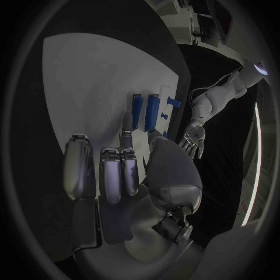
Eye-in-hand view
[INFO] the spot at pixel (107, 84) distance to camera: 9.3 cm
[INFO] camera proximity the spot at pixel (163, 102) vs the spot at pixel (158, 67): the spot at pixel (158, 67)
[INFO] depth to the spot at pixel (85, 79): 6.9 cm
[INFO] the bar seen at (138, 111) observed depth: 13.5 cm
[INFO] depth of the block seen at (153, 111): 15.4 cm
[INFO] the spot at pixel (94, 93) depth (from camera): 8.6 cm
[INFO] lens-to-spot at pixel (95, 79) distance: 7.9 cm
